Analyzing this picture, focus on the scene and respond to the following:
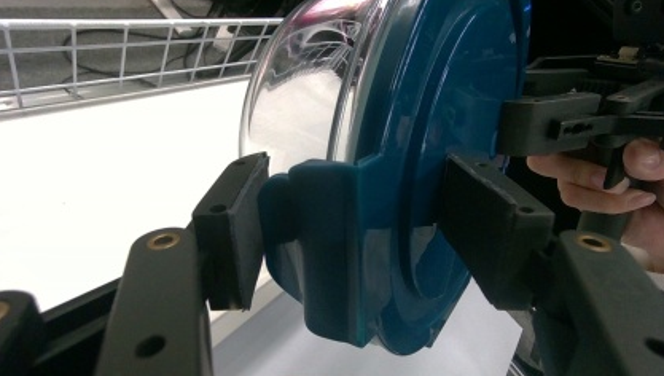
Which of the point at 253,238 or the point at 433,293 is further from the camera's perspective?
the point at 433,293

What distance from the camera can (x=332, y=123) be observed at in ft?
0.315

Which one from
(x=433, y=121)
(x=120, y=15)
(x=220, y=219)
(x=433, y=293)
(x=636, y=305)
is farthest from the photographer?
(x=120, y=15)

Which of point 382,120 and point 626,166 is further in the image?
point 626,166

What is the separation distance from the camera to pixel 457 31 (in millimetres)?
99

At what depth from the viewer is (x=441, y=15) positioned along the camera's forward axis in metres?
0.093

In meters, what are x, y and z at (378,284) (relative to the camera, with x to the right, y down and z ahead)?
(0.013, 0.027, 0.097)

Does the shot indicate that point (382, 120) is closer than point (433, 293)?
Yes

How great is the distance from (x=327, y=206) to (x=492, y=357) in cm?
54.8

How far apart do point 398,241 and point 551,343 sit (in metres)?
0.043

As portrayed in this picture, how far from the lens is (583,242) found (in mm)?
71

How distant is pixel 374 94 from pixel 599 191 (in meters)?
0.194

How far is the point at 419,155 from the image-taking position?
0.315ft

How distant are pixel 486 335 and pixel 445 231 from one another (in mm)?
512

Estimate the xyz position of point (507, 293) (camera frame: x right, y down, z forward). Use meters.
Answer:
(0.043, 0.026, 0.084)

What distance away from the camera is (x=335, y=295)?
0.094 meters

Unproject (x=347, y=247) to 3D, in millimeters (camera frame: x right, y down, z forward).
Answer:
(4, 15, 88)

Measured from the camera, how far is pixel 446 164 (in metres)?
0.110

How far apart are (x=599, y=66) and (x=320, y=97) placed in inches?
7.09

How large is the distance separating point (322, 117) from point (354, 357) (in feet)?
1.241

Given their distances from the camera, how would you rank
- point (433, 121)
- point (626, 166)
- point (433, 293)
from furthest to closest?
point (626, 166) > point (433, 293) > point (433, 121)

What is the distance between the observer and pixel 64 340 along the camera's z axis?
6.3 centimetres

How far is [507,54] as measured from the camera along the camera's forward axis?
14.2 cm
